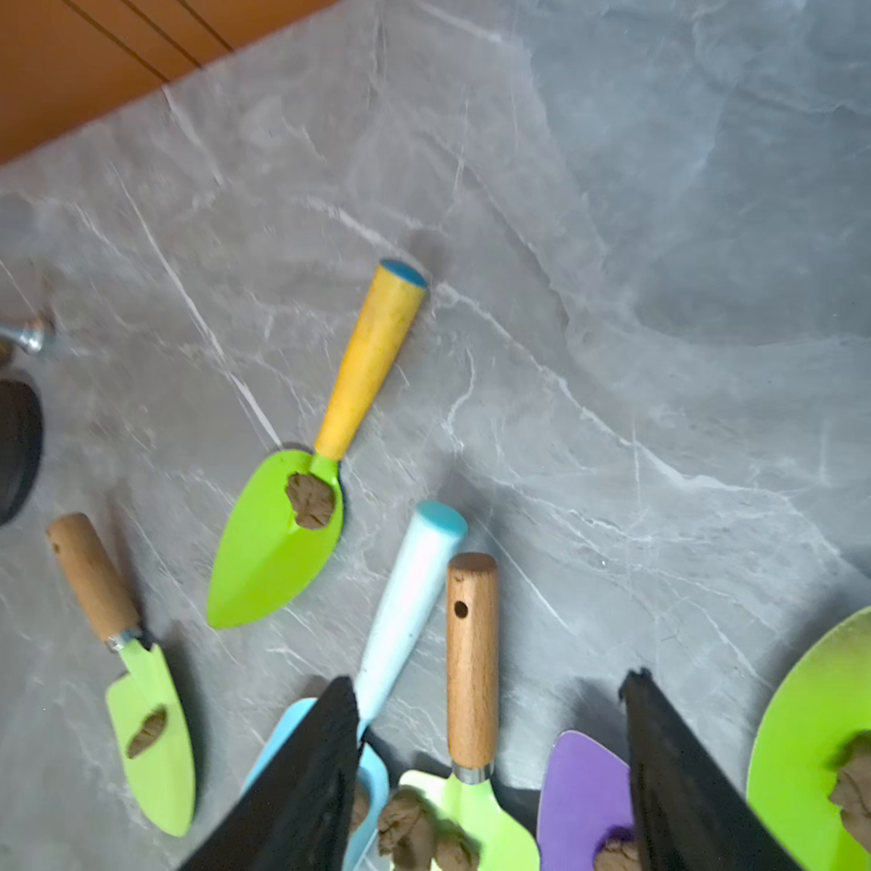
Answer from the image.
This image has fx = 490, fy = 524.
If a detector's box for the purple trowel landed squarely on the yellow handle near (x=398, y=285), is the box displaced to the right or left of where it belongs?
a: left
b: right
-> a
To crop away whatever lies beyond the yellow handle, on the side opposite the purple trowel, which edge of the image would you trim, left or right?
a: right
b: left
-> b
